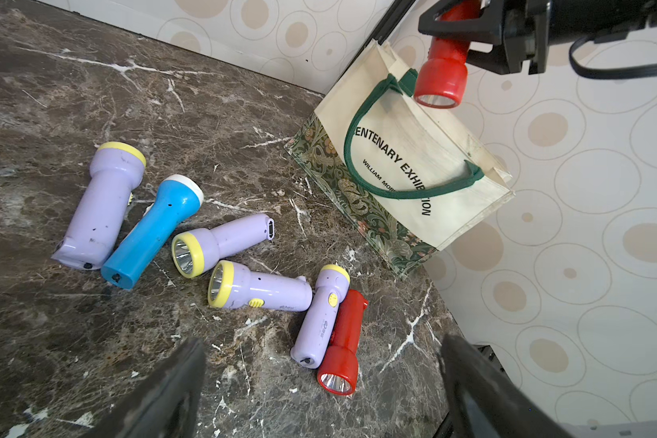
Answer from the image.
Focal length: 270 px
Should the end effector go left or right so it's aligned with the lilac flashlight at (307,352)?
Left
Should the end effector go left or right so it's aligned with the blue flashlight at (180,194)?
Left
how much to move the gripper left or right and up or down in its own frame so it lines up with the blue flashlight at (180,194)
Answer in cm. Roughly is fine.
Left: 16 centimeters, down: 4 centimeters
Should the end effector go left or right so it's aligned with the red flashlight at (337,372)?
Right
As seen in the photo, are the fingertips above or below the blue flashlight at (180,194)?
Below
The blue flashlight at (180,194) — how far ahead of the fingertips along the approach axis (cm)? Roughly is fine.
20 centimeters
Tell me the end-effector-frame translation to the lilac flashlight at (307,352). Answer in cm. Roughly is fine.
Left: 2 centimeters, down: 19 centimeters, forward: 13 centimeters
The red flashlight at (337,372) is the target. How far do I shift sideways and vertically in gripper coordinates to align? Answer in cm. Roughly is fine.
Right: 2 centimeters, down: 20 centimeters
